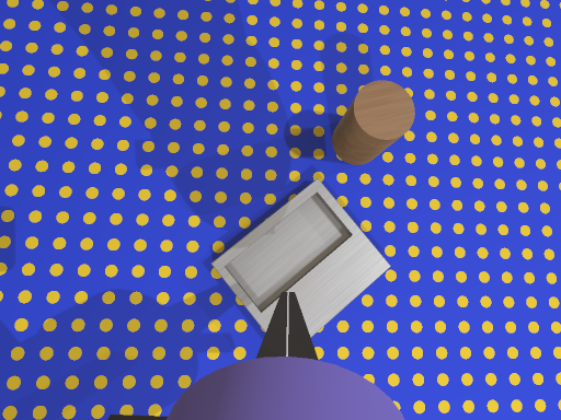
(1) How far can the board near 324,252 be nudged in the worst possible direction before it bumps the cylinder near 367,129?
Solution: about 2.6 centimeters
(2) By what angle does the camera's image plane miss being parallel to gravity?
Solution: about 81°
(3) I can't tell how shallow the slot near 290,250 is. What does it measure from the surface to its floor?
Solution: about 0.8 centimeters
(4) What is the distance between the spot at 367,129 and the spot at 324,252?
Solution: about 8.5 centimeters
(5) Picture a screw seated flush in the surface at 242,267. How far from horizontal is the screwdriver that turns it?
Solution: about 90°
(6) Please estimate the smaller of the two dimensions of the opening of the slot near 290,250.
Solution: about 3.7 centimeters
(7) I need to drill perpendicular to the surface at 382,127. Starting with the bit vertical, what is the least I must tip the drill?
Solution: about 0°
